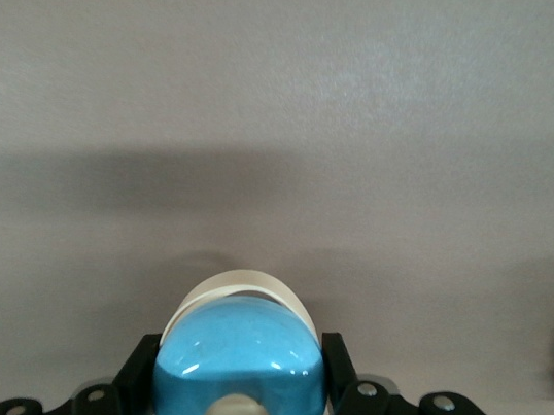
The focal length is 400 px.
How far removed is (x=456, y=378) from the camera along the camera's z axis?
0.679 ft

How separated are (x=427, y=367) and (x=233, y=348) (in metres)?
0.13

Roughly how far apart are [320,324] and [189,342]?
0.10 metres

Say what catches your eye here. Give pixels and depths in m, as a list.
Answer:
- blue bell (241,362): 0.116 m

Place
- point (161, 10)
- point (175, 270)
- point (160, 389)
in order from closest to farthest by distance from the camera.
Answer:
1. point (160, 389)
2. point (161, 10)
3. point (175, 270)

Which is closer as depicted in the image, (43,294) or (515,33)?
(515,33)

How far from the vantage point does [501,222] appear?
192mm

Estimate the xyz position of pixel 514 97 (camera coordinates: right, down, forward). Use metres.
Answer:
(0.107, -0.050, 0.181)

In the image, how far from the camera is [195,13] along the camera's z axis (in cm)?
17.2

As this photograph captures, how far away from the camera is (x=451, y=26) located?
6.89 inches

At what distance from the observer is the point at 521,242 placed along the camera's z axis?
19.4cm

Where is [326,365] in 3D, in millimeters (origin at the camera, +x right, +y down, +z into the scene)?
(17, 54, 137)

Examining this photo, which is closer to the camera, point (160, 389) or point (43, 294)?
point (160, 389)

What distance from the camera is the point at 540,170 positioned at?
0.616 ft

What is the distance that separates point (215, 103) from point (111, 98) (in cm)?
4.8

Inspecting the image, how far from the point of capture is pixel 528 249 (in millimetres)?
195

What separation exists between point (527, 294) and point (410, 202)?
7.7cm

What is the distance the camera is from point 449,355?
0.672 feet
